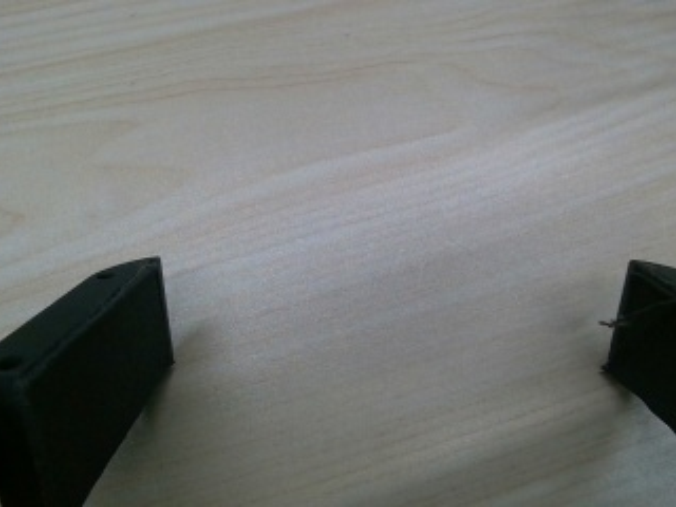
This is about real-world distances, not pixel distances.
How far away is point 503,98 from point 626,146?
0.04m

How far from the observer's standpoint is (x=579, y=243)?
0.11 metres

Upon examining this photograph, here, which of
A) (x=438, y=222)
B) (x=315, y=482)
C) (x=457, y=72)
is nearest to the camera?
(x=315, y=482)

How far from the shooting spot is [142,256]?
11.5 centimetres

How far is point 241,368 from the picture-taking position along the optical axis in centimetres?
10.4

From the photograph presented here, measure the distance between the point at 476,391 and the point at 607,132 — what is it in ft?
0.28

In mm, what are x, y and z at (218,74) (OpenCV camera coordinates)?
(-36, -54, 139)

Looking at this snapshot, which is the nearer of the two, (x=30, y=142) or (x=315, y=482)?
(x=315, y=482)

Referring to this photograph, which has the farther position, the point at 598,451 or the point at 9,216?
the point at 9,216

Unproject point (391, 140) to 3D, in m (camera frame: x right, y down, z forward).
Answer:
(0.015, -0.031, 0.127)

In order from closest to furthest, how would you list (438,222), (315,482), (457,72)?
(315,482) < (438,222) < (457,72)

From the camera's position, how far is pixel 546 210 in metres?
0.12

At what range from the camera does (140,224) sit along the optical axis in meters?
0.12

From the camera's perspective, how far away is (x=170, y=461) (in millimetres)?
97

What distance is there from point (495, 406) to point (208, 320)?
2.67 inches

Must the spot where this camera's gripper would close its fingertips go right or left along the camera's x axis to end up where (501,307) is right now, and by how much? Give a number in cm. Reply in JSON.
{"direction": "right", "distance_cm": 2.6}

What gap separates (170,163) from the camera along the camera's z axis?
4.96 inches

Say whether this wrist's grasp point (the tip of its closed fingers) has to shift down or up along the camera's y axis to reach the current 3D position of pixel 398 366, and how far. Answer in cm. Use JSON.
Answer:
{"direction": "down", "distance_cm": 1.8}

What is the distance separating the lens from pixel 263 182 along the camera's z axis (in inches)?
4.83

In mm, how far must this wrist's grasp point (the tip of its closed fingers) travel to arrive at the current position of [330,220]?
22

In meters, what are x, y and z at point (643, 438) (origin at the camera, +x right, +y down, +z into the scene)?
(0.065, 0.039, 0.095)

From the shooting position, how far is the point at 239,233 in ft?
0.38

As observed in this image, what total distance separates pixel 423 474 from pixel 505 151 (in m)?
0.09

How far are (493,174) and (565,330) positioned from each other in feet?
0.14

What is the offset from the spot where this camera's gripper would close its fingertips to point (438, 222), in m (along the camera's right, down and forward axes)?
(0.013, -0.015, 0.003)

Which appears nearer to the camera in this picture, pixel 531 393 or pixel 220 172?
pixel 531 393

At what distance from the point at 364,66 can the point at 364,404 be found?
3.86 inches
